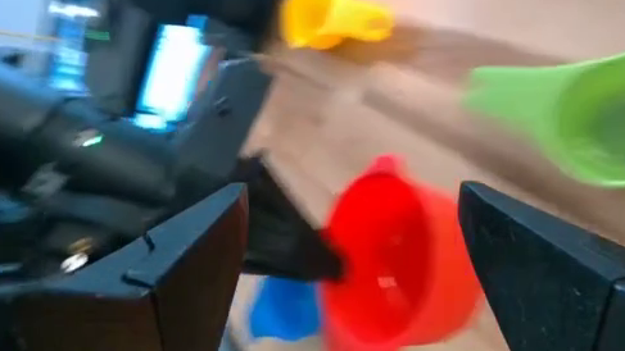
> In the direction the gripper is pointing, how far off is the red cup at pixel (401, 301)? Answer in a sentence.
The along-axis distance from the fingertips to the red cup at pixel (401, 301) works out to 72 mm.
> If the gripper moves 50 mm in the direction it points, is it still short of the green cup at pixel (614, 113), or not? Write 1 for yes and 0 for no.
1
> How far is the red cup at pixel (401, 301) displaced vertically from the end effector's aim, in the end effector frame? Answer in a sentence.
For the arm to point straight at the red cup at pixel (401, 301), its up/down shift in the gripper's own frame is 102 mm down.
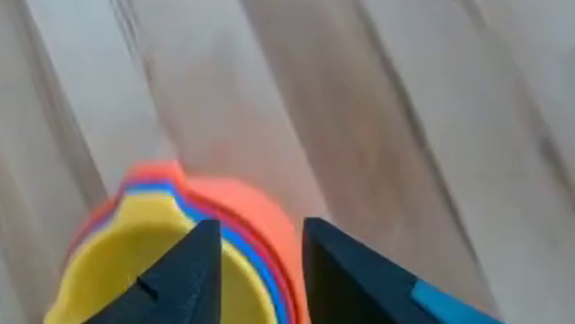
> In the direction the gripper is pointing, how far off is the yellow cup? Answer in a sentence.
The along-axis distance from the fingertips to the yellow cup works out to 33 mm.
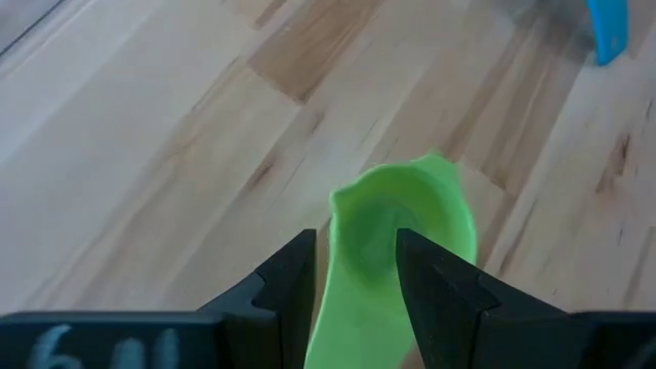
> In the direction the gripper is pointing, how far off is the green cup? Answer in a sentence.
The along-axis distance from the fingertips to the green cup works out to 57 mm.
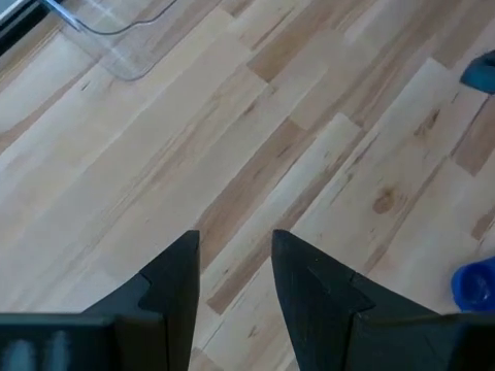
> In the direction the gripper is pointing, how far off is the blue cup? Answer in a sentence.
The along-axis distance from the fingertips to the blue cup works out to 214 mm.
